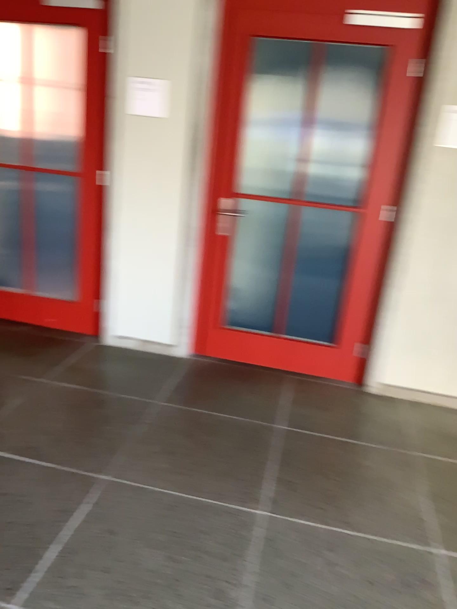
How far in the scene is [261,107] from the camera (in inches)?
148

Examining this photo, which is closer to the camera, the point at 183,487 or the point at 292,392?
the point at 183,487

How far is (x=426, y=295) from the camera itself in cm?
300

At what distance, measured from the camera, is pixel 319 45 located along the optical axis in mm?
2799

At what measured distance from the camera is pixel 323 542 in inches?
76.7

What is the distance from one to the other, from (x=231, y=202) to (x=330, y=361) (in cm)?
120

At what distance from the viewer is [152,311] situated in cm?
341

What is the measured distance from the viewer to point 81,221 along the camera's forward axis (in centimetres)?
339

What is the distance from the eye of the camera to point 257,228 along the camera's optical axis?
4.05m

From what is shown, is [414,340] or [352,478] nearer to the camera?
[352,478]

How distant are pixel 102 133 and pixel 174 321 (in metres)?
1.28

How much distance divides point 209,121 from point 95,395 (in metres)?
1.72

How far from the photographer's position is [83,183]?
3.32 m

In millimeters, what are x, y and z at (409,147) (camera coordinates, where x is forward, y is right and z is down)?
(2867, 1009, -871)

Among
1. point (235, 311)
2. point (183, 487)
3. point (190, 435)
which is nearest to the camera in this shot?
point (183, 487)

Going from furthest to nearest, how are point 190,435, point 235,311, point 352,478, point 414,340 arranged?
point 235,311 → point 414,340 → point 190,435 → point 352,478

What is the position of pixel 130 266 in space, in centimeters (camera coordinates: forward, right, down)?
(336, -65, -24)

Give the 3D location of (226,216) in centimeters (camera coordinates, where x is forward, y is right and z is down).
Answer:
(320, -2, -54)

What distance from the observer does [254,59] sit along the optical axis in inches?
135

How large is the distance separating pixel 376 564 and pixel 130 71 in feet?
9.28

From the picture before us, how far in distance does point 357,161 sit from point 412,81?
0.50m

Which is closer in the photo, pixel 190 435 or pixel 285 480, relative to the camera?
pixel 285 480

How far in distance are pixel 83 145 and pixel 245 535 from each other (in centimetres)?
250
